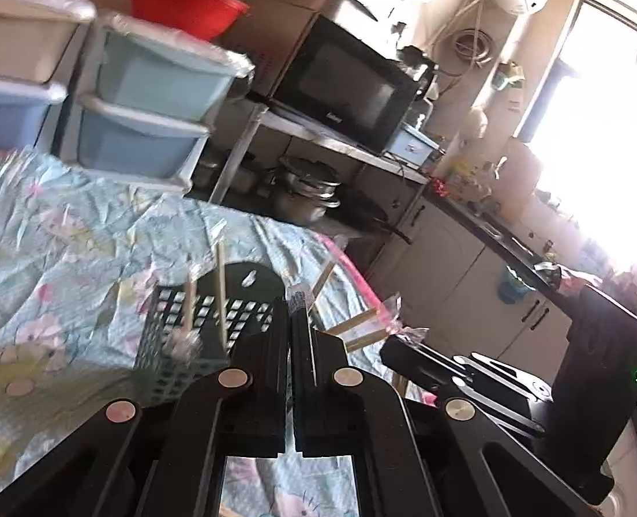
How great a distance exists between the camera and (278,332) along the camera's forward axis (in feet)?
0.33

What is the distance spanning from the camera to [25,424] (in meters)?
0.20

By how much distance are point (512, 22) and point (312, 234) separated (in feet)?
6.20

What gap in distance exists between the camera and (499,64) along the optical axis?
5.573 ft

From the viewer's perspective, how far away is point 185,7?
542 millimetres

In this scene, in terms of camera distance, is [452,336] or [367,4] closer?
[367,4]

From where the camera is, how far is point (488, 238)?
1.57 metres

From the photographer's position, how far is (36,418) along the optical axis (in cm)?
21.2

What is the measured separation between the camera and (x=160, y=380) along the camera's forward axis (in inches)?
10.28

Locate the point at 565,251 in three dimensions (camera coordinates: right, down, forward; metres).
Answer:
(1.504, -0.005, 1.777)

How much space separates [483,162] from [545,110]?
24.74 inches

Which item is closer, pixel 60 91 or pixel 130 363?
pixel 130 363

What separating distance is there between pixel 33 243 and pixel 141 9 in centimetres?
54.0

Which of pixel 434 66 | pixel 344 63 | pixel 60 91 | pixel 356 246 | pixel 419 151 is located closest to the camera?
pixel 60 91

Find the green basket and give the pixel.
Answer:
[197,336]

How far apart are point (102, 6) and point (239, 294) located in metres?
0.87

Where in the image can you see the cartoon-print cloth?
(53, 273)

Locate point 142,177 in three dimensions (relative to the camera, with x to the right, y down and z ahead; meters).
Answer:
(-0.402, -0.181, 0.731)

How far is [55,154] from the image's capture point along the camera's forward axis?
23.17 inches
